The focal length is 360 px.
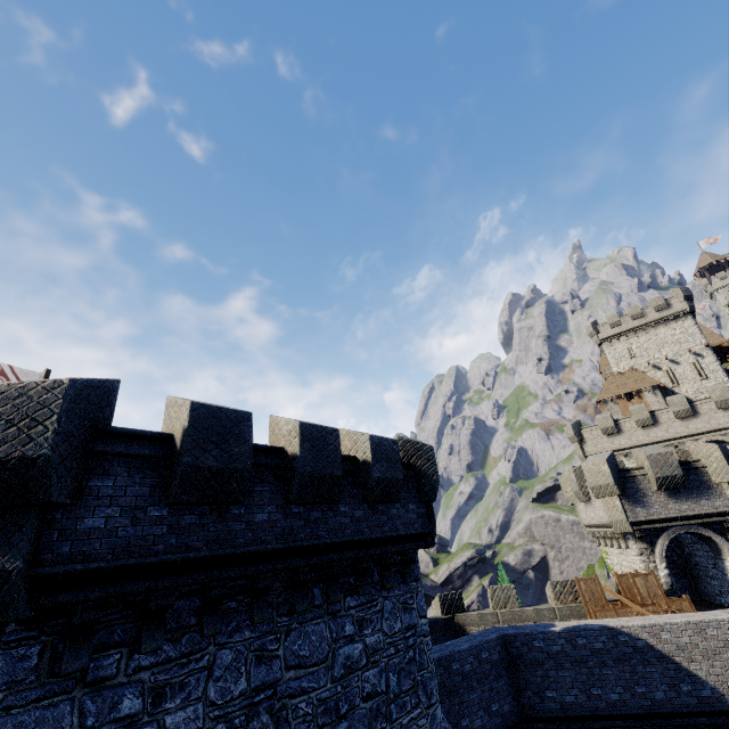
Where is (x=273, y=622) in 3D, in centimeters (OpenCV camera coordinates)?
(-186, 530, 749)

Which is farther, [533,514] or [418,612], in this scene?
[533,514]

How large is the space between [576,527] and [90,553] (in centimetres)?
8166

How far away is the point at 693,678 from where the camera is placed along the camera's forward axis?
508 inches

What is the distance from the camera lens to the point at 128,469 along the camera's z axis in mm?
6164

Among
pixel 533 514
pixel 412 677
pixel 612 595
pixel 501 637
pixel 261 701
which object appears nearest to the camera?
pixel 261 701

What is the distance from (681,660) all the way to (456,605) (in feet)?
29.2

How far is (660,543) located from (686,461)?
4.49m

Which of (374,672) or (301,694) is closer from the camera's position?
(301,694)

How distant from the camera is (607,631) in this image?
1390 cm

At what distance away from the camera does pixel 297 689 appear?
736 cm

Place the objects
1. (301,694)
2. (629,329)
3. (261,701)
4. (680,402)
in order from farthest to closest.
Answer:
1. (629,329)
2. (680,402)
3. (301,694)
4. (261,701)

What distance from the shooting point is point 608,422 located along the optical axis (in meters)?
36.6

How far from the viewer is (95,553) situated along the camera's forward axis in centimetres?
546

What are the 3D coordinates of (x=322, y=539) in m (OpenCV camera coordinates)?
(-0.97, 4.08, 8.50)

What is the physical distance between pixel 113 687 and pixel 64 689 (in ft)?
2.08

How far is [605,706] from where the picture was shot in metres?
13.1

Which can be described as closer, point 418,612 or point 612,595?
point 418,612

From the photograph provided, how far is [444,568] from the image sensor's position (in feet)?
225

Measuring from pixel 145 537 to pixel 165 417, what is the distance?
7.69 feet

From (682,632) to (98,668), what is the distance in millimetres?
18414

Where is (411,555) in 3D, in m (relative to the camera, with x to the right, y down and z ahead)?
(1.40, 5.65, 10.79)

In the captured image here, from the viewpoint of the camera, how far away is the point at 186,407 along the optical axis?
6898 mm
